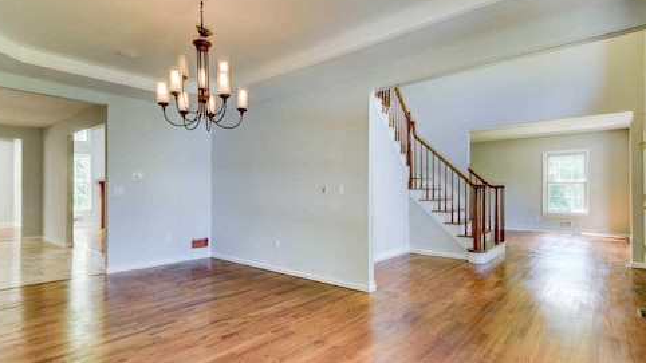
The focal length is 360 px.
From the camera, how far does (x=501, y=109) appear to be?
6760mm

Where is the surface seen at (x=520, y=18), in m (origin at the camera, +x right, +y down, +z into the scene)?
(1.50, -1.24, 2.71)

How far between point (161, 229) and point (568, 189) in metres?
9.15

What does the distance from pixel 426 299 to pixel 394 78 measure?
2318 mm

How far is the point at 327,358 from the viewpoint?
8.14 feet

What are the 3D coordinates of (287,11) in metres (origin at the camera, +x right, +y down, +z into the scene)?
(-0.29, -1.41, 2.95)

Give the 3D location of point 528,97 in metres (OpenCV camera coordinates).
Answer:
(3.77, -1.55, 6.53)

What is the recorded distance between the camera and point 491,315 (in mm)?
3274

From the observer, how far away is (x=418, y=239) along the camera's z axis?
249 inches

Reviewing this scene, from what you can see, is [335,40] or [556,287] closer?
[335,40]

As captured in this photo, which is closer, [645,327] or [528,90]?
[645,327]

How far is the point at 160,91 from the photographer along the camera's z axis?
9.53ft

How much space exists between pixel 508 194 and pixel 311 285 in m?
7.51

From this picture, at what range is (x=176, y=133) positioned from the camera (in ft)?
18.3

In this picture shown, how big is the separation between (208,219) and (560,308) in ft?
16.2

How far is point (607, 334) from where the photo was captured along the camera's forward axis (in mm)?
2851

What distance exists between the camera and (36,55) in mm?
3716

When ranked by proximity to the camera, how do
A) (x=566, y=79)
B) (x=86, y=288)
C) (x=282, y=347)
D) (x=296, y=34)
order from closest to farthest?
(x=282, y=347)
(x=296, y=34)
(x=86, y=288)
(x=566, y=79)

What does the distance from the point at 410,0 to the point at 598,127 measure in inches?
294

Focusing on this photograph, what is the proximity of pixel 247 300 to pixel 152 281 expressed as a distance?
4.94 ft

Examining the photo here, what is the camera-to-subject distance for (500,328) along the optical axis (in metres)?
2.97

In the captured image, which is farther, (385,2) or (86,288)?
(86,288)

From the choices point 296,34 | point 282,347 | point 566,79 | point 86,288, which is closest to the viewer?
point 282,347
